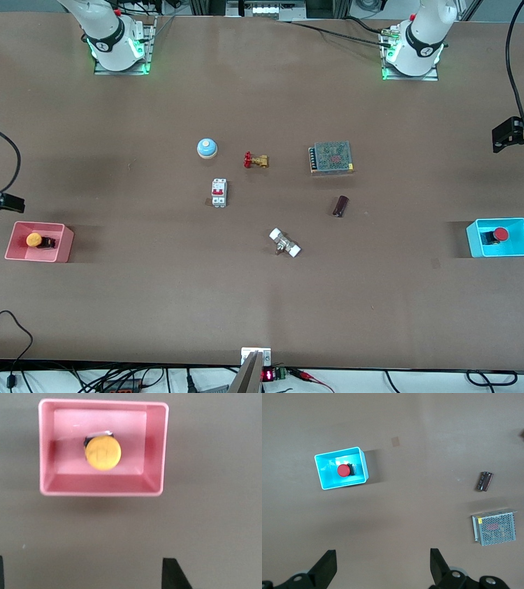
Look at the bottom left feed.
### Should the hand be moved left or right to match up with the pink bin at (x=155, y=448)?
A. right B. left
A.

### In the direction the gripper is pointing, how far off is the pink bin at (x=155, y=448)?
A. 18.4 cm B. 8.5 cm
A.

